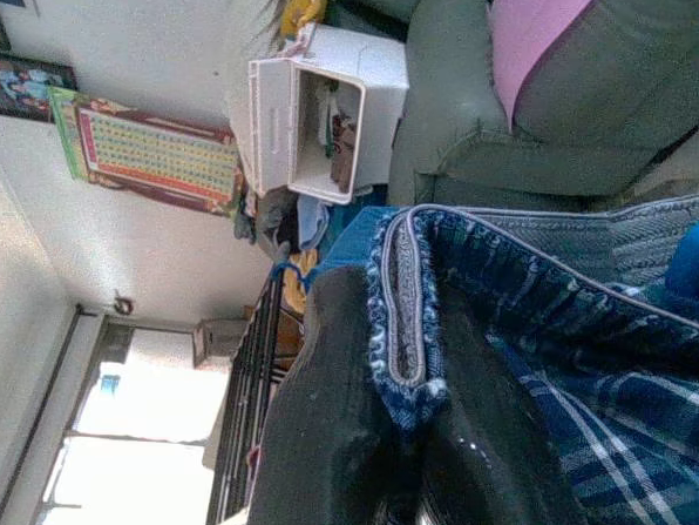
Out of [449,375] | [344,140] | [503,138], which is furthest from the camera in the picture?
[344,140]

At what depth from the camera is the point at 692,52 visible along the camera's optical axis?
714 mm

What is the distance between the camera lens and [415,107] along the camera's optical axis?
101.3cm

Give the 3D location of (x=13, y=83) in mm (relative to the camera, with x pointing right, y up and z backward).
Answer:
(-1139, 605, -1618)

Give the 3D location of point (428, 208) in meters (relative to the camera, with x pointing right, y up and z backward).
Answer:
(0.014, 0.010, -0.084)

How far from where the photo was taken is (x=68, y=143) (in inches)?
71.33

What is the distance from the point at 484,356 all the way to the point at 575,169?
1.005 meters

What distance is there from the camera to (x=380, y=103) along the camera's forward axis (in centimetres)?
108.6

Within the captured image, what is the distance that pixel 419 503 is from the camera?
0.207ft

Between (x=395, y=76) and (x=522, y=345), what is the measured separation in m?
1.103

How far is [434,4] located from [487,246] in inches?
47.36

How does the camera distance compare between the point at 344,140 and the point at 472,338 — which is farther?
the point at 344,140

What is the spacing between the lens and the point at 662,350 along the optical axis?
0.095 meters

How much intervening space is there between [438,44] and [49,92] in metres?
1.373

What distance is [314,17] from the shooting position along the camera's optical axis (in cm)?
125.1

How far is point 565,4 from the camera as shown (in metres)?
0.717

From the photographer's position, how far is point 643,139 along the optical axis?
2.859 feet

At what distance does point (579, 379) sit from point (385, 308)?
0.178ft

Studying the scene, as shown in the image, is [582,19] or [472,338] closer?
[472,338]

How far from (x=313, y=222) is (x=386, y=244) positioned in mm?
1230

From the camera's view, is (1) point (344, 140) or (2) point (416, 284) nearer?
(2) point (416, 284)

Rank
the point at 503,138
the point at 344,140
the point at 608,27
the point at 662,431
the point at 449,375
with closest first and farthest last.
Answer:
the point at 449,375 < the point at 662,431 < the point at 608,27 < the point at 503,138 < the point at 344,140

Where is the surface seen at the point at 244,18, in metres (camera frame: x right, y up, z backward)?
(-0.289, 0.671, -1.306)
